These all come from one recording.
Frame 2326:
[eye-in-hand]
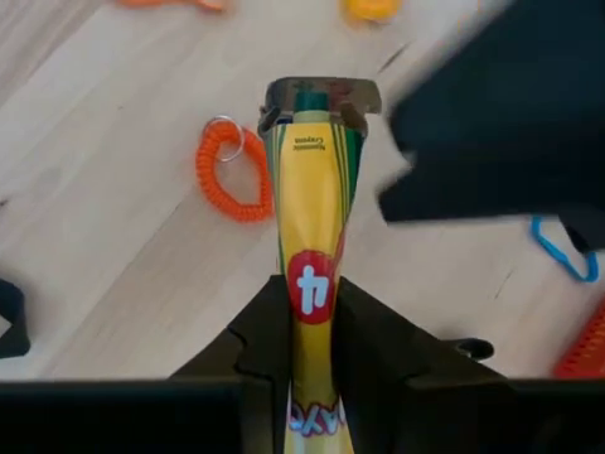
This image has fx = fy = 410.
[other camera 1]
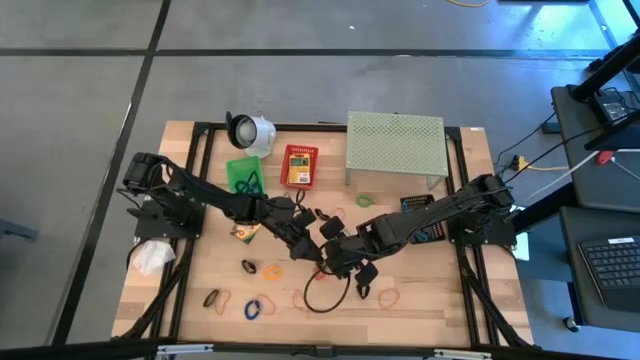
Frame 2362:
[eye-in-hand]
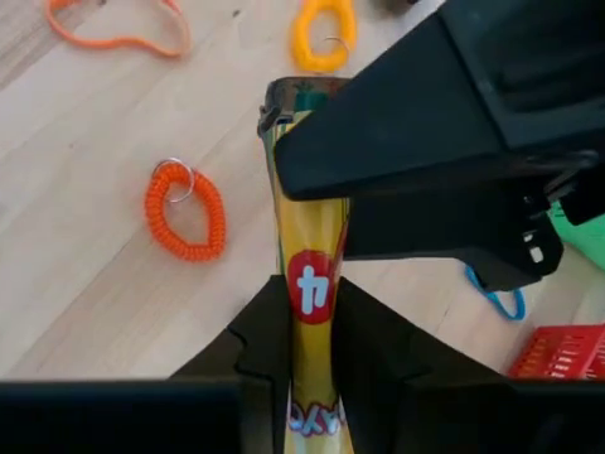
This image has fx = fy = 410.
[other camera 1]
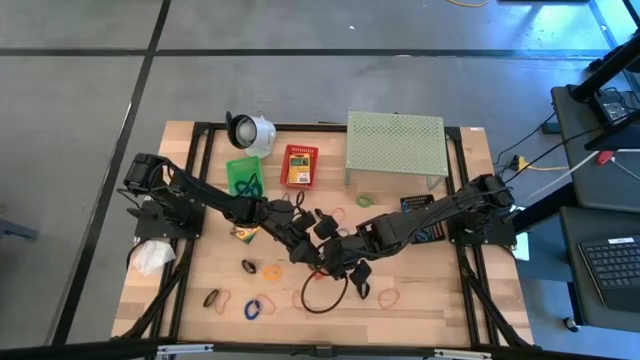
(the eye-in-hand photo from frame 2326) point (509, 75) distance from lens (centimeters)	7.0
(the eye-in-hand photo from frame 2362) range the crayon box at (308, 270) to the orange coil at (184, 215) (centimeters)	16.0
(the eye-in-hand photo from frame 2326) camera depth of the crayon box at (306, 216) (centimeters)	8.5
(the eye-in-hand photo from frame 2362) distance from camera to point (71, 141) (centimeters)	20.3
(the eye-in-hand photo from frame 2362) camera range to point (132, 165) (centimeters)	21.7
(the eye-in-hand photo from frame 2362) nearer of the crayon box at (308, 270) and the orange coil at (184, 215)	crayon box
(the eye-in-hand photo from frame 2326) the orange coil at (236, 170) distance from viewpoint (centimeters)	22.6
